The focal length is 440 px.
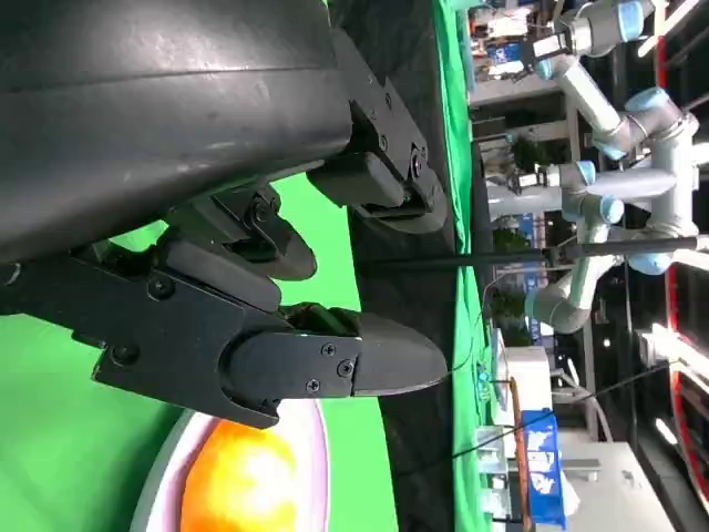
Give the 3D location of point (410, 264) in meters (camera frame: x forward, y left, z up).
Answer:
(0.836, -0.095, 0.006)

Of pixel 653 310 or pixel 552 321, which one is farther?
pixel 653 310

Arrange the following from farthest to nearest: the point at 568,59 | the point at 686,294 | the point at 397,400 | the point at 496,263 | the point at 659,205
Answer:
the point at 686,294
the point at 659,205
the point at 568,59
the point at 397,400
the point at 496,263

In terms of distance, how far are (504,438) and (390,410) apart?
0.249 m

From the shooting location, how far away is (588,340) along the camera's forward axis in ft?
17.726

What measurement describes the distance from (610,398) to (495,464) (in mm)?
5442

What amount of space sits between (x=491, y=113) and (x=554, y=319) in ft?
15.400

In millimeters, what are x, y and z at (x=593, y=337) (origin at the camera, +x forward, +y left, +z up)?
(5426, -2911, -878)

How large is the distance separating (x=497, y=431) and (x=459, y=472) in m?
0.116

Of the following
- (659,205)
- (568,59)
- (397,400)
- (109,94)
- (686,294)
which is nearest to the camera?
(109,94)

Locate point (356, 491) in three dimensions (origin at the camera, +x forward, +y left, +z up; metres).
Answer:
(0.456, 0.005, -0.236)

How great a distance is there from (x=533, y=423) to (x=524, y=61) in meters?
0.828

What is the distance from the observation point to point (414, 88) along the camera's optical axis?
2.656 feet

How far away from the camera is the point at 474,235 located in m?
1.064

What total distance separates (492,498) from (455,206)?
63.9cm

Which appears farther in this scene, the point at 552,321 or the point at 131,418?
the point at 552,321

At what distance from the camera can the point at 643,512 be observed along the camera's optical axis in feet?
3.952

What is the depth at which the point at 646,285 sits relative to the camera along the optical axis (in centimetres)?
519.9

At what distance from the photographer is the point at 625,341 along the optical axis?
532.3cm

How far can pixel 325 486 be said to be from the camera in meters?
0.335

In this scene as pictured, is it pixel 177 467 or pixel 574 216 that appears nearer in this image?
pixel 177 467

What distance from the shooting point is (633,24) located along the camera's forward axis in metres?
0.909

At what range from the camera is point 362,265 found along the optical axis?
88.1 centimetres
